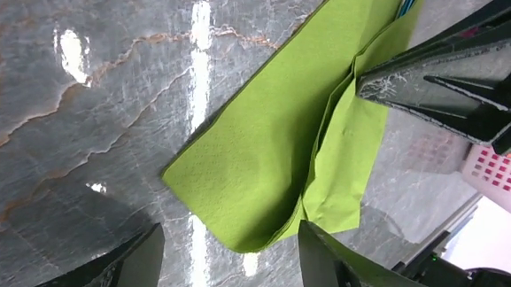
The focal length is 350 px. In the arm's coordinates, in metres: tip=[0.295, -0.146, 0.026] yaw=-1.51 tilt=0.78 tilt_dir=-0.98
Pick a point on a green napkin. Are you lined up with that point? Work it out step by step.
Green napkin: at (242, 177)
Going straight down, the gripper lands at: (199, 210)
Offset right in the picture: about 0.026 m
Offset up in the picture: about 0.008 m
Picture right, in the arm's axes = (cos(yaw), sin(yaw)) = (cos(-1.51), sin(-1.51)) = (0.061, -0.998)
Picture up, in the arm's axes = (-sin(yaw), cos(yaw)) = (0.998, 0.061)
Move = offset right * picture right + offset up * picture up = 0.026 * (0.061, -0.998) + 0.008 * (0.998, 0.061) = (0.010, -0.025) m
Goal = tip + move = (0.295, -0.146) + (0.010, -0.025) = (0.305, -0.171) m
Distance to move = sqrt(0.010^2 + (-0.025)^2) = 0.027 m
Lined up (within 0.02 m)? 0.027 >= 0.02, so no
